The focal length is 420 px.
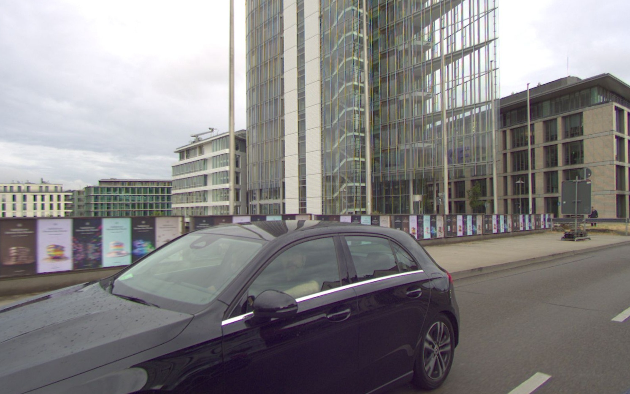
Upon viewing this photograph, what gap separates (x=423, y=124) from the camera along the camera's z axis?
6603cm

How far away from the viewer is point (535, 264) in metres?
12.3

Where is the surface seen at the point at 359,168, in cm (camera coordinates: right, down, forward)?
(657, -408, 6321)

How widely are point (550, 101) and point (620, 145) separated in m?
14.1

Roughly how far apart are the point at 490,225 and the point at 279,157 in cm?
5764

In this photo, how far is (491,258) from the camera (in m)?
12.0

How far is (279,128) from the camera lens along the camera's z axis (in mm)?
75876

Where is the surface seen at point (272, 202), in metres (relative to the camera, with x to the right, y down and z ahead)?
(-7.92, 0.98, 78.41)

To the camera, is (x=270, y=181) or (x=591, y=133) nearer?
(x=591, y=133)

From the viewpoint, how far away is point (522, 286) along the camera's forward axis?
8.66 meters

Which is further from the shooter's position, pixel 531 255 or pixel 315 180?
pixel 315 180

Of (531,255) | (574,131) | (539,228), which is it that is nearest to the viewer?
(531,255)

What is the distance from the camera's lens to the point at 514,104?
240ft

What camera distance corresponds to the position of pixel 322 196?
223 ft

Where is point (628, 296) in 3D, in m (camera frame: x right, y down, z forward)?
(5.38, 1.65, 7.73)

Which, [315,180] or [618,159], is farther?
[315,180]

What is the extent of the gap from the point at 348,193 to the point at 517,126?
30.3 meters

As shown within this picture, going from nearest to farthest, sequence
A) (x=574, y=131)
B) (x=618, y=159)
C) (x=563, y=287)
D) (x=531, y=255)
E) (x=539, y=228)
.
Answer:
(x=563, y=287) → (x=531, y=255) → (x=539, y=228) → (x=618, y=159) → (x=574, y=131)

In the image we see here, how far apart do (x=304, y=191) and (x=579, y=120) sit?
41027 millimetres

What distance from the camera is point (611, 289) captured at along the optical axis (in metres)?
8.34

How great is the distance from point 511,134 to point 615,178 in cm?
1781

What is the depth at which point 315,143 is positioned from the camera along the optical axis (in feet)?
226

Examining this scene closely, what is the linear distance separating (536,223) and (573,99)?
48.1 meters
